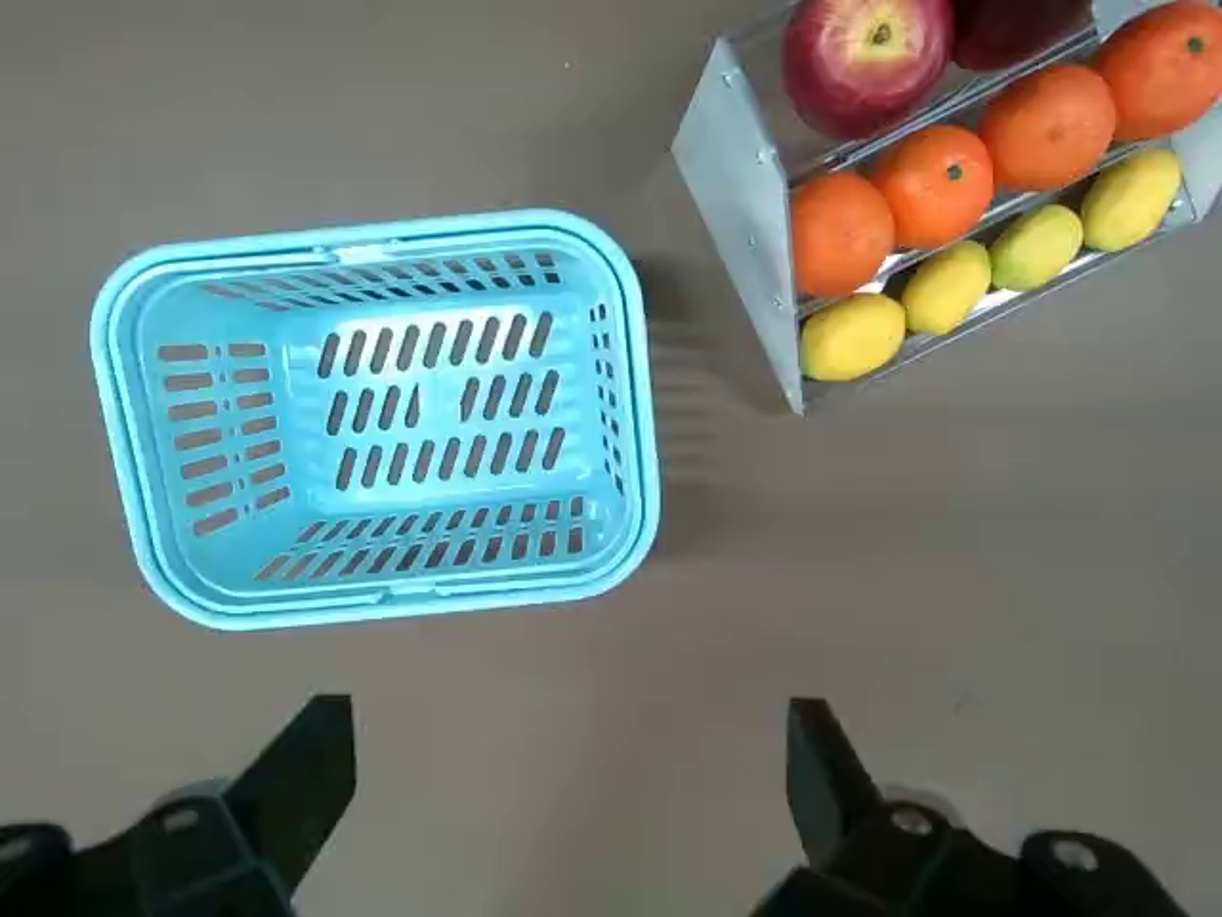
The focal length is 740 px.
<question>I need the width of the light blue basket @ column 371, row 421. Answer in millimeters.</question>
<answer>roughly 319 millimeters</answer>
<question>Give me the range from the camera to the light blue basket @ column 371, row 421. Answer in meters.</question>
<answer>roughly 0.62 meters</answer>
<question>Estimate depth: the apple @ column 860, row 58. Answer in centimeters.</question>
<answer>roughly 34 centimeters</answer>
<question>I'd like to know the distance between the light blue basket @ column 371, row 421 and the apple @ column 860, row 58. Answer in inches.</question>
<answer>roughly 18 inches</answer>
